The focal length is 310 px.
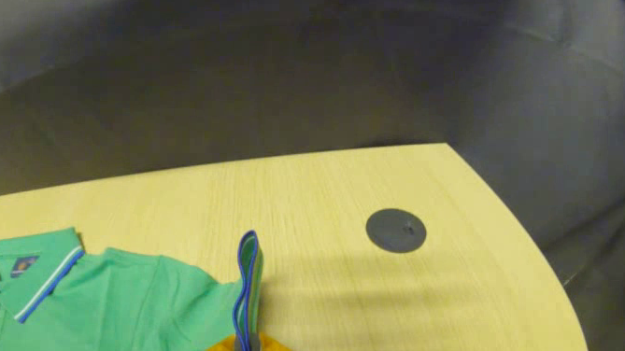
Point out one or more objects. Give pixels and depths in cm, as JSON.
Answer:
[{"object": "wooden table", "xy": [418, 329], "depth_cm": 17.2}, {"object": "round black cap", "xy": [397, 231], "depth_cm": 25.5}, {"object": "green polo shirt", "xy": [44, 338], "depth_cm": 12.6}]

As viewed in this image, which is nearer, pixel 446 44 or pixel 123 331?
pixel 123 331

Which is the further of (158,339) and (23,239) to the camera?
(23,239)

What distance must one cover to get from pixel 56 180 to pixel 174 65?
0.27 metres

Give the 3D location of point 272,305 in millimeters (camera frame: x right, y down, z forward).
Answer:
(-25, 104, 190)

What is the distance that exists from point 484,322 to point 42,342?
347 mm

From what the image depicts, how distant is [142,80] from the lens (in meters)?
0.24

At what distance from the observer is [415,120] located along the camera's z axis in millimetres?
347

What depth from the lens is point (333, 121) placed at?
33.2 centimetres

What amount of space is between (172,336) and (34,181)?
357 mm

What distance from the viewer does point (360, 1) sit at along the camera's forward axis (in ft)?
0.75

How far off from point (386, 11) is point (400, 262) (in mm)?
254

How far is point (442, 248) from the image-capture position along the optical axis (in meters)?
0.23

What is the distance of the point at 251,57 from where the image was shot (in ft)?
0.84

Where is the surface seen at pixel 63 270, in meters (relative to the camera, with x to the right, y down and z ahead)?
(-0.226, 0.096, 0.190)

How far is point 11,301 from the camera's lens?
5.56 inches

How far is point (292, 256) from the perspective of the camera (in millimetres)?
231

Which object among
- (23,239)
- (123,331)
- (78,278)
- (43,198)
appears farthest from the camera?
(43,198)
